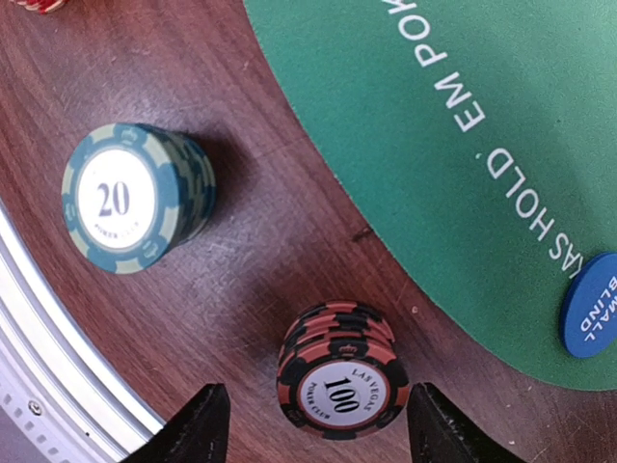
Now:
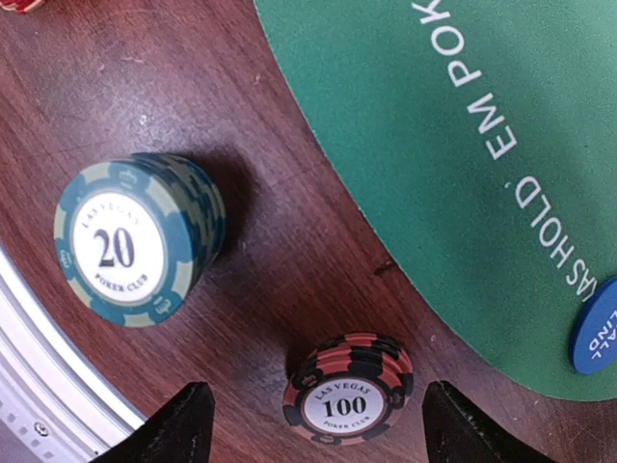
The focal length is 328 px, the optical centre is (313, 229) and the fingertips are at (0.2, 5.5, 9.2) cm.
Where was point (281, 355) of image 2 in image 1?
[265, 324]
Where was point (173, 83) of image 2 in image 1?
[173, 71]
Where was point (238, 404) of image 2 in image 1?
[228, 381]
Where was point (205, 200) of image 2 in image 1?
[196, 165]
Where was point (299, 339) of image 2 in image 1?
[281, 306]
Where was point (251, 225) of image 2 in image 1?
[237, 193]
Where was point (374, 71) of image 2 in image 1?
[347, 56]
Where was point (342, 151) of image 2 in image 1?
[319, 125]
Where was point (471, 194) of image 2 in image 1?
[442, 163]
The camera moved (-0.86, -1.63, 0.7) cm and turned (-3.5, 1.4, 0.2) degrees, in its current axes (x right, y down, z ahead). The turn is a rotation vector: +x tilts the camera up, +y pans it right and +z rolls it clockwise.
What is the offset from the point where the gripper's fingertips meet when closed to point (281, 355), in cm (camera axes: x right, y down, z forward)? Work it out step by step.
Match in image 1: (265, 324)
Lens distortion: small
With the camera's turn undone = (265, 324) rotated by (3.5, -1.4, -0.2) degrees = (258, 303)
Parallax in y = 303 - 355 = -52 px
Pixels from centre = 303 - 229 = 74 px
Depth = (focal length * move down - pixels from centre * move ahead) / parallax = (328 * (-1.63) - 74 * 0.7) / (-52) = (-534.64 - 51.8) / (-52) = -586.44 / (-52) = 11.3 cm
Right of the camera ~ -1.2 cm
Down from the camera ~ 4.6 cm
From the fingertips = (right, down, depth) - fingertips = (-1.2, 4.6, 11.3) - (0.2, 5.5, 9.2) = (-1.4, -0.9, 2.1) cm
Between the fingers? no
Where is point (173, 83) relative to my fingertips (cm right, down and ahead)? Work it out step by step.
Match in image 1: (173, 71)
Lens distortion: too large to triangulate
Estimated depth ~ 8.4 cm
Right of the camera ~ -4.1 cm
Down from the camera ~ -4.3 cm
From the fingertips = (right, down, depth) - fingertips = (-4.1, -4.3, 8.4) - (0.2, 5.5, 9.2) = (-4.3, -9.8, -0.8) cm
Between the fingers? no
